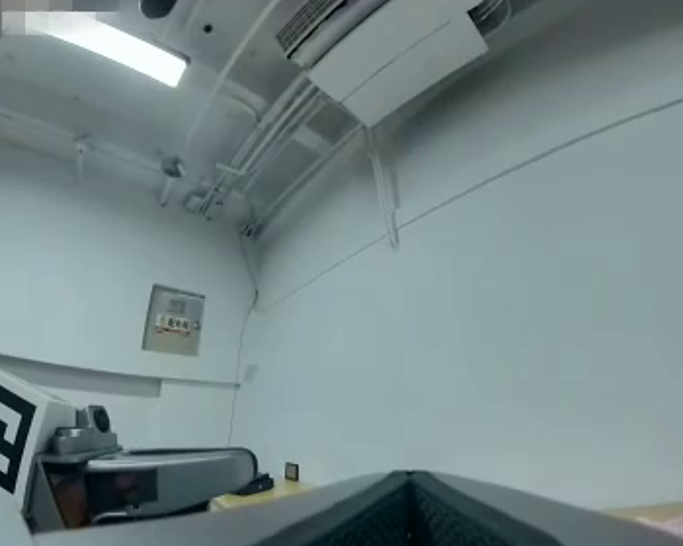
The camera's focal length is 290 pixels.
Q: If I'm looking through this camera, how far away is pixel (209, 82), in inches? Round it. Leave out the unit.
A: 81
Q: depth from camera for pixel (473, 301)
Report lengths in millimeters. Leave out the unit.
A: 1183
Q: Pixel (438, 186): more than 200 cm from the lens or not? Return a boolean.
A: false
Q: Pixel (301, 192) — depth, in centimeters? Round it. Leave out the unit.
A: 274
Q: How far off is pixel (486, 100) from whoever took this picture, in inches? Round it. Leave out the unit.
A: 58
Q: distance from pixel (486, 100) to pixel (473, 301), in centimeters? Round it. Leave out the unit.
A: 120
